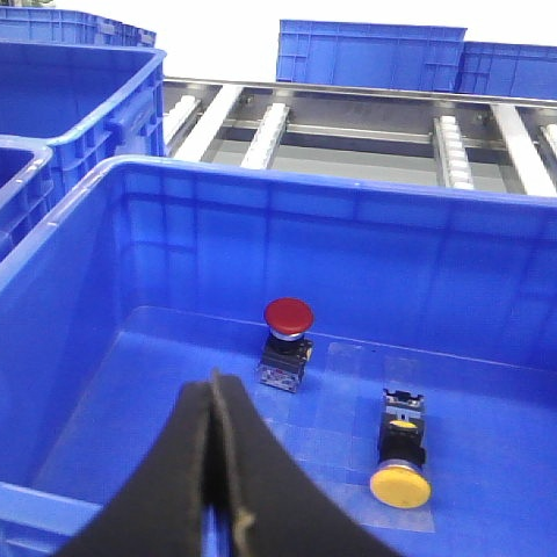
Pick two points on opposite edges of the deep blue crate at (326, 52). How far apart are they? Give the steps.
Physical size ≈ 34.7 cm
Edges: (278, 51), (458, 59)
Apparent size = sqrt((458 - 278)^2 + (59 - 51)^2) = 180 px
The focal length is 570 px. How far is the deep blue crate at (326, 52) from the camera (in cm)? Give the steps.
Distance from the camera = focal length * physical size / apparent size = 570 * 34.7 / 180 = 109.9 cm
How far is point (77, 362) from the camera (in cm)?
43.6
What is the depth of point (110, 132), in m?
0.580
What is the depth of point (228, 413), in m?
0.097
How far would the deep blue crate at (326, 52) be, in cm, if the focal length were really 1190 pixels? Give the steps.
Distance from the camera = focal length * physical size / apparent size = 1190 * 34.7 / 180 = 229.4 cm
